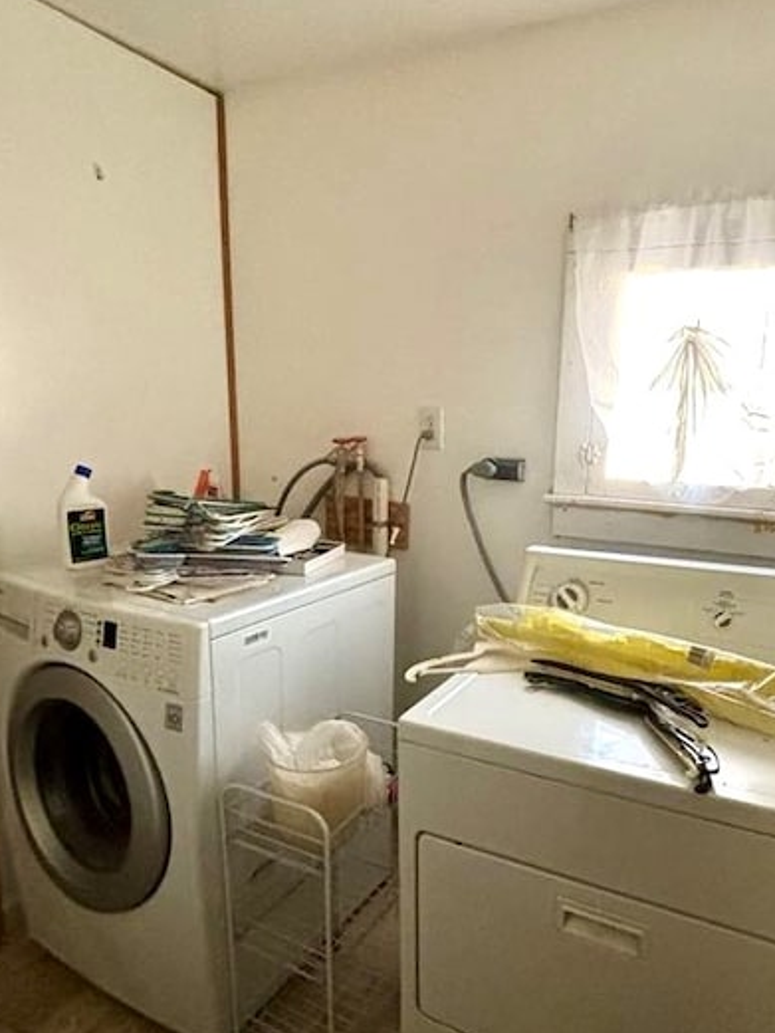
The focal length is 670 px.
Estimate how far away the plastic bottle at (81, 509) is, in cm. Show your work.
Endpoints: (80, 463), (86, 566)
Actual size ≈ 24.4 cm
Size in pixels = √((86 - 80)² + (566 - 463)²) = 103 px
Distance = focal length · actual size / size in pixels = 670 · 24.4 / 103 = 158.7 cm
